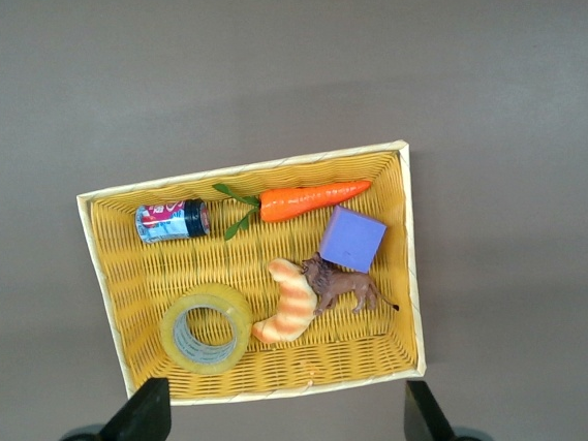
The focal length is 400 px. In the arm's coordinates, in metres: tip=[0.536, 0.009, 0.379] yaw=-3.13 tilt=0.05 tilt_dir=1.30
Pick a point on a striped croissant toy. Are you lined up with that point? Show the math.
Striped croissant toy: at (298, 302)
Going straight down, the gripper lands at: (310, 244)
Error right in the image ≈ -0.017 m
Error up in the image ≈ -0.071 m
Image right, in the arm's axes = (cos(yaw), sin(yaw)) = (cos(-3.13), sin(-3.13)) = (-1.000, -0.012)
Image up, in the arm's axes = (-sin(yaw), cos(yaw)) = (0.012, -1.000)
Move = error right × image right + error up × image up = -0.017 × (-1.000, -0.012) + (-0.071) × (0.012, -1.000) = (0.016, 0.071) m
Target = tip + move = (0.536, 0.009) + (0.016, 0.071) = (0.552, 0.080) m
Distance to move = √(0.016² + 0.071²) = 0.073 m
Lined up (within 0.02 m)? 0.073 ≥ 0.02, so no
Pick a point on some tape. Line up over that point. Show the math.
Tape: at (196, 356)
Going straight down, the gripper lands at: (310, 244)
Error right in the image ≈ -0.152 m
Error up in the image ≈ -0.143 m
Image right, in the arm's axes = (cos(yaw), sin(yaw)) = (cos(-3.13), sin(-3.13)) = (-1.000, -0.012)
Image up, in the arm's axes = (-sin(yaw), cos(yaw)) = (0.012, -1.000)
Move = error right × image right + error up × image up = -0.152 × (-1.000, -0.012) + (-0.143) × (0.012, -1.000) = (0.150, 0.145) m
Target = tip + move = (0.536, 0.009) + (0.150, 0.145) = (0.686, 0.154) m
Distance to move = √(0.150² + 0.145²) = 0.209 m
Lined up already (within 0.02 m)? 0.209 ≥ 0.02, so no
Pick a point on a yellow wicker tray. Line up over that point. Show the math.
Yellow wicker tray: at (346, 350)
Going straight down, the gripper lands at: (310, 244)
Error right in the image ≈ 0.047 m
Error up in the image ≈ -0.146 m
Image right, in the arm's axes = (cos(yaw), sin(yaw)) = (cos(-3.13), sin(-3.13)) = (-1.000, -0.012)
Image up, in the arm's axes = (-sin(yaw), cos(yaw)) = (0.012, -1.000)
Move = error right × image right + error up × image up = 0.047 × (-1.000, -0.012) + (-0.146) × (0.012, -1.000) = (-0.049, 0.145) m
Target = tip + move = (0.536, 0.009) + (-0.049, 0.145) = (0.487, 0.154) m
Distance to move = √((-0.049)² + 0.145²) = 0.153 m
Lined up already (within 0.02 m)? 0.153 ≥ 0.02, so no
